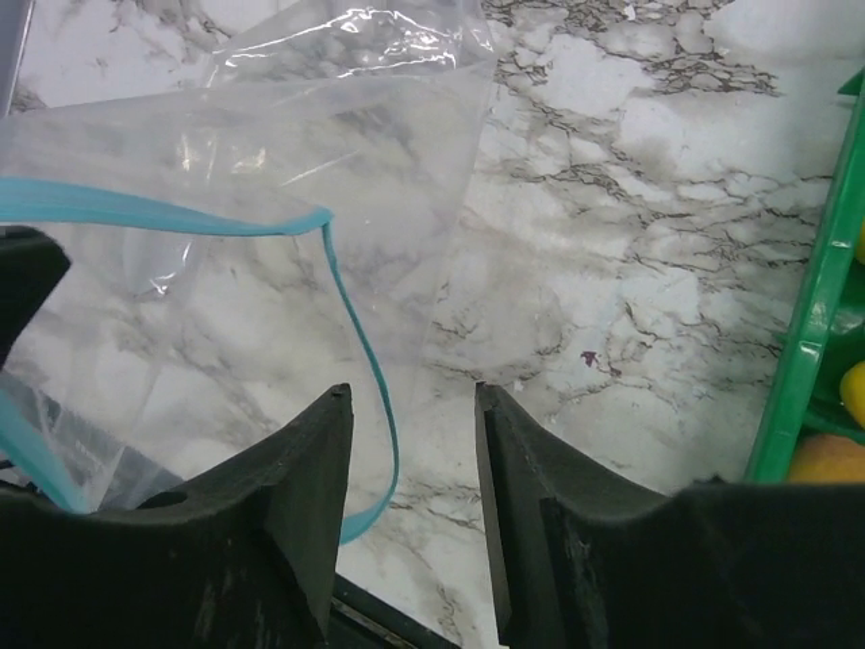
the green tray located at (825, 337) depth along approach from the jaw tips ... 0.057 m.
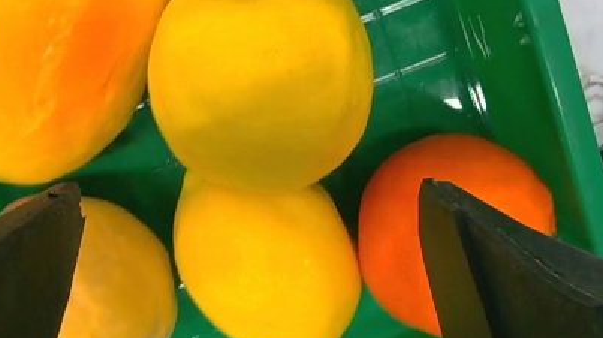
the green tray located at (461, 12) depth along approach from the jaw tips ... 0.105 m.
